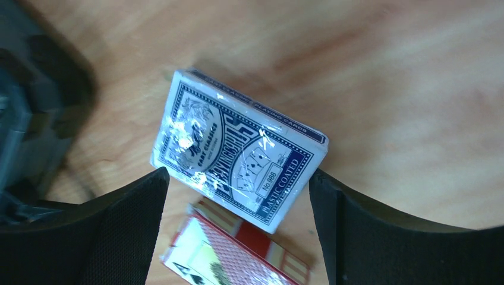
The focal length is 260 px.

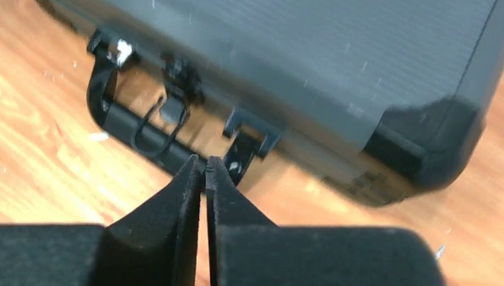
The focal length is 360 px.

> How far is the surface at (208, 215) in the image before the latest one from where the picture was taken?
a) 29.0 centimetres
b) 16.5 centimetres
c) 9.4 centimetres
b
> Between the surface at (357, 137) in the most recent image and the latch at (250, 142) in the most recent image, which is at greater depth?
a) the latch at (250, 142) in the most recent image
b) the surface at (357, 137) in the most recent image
a
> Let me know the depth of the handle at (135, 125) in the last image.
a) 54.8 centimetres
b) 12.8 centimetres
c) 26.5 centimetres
c
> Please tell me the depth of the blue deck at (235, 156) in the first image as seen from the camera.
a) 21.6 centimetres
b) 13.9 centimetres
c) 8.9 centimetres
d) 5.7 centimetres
b
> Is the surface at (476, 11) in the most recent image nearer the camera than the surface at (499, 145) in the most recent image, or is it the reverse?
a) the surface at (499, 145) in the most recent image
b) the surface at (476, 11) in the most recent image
b
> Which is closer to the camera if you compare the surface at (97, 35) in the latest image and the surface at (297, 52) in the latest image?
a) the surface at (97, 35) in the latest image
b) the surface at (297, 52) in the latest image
b
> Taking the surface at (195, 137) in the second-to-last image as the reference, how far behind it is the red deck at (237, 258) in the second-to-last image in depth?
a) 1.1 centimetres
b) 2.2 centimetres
b
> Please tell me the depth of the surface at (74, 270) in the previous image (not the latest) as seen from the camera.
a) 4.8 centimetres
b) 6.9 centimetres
b
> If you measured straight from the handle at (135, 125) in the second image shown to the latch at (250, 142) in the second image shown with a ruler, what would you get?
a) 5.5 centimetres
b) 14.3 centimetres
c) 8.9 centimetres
c
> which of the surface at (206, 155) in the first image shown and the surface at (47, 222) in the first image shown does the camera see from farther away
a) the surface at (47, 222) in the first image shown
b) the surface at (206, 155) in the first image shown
b
